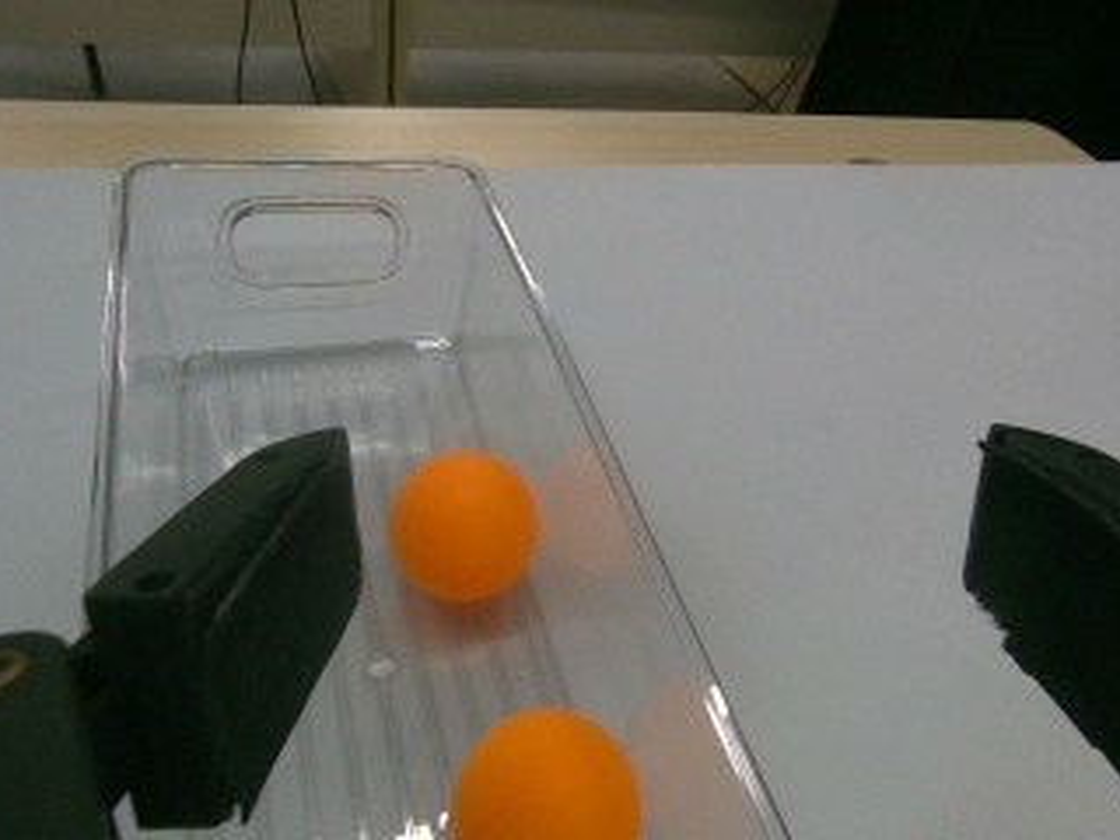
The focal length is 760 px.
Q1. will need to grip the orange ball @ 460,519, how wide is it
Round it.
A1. 4cm

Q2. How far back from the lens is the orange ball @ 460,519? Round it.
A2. 19cm

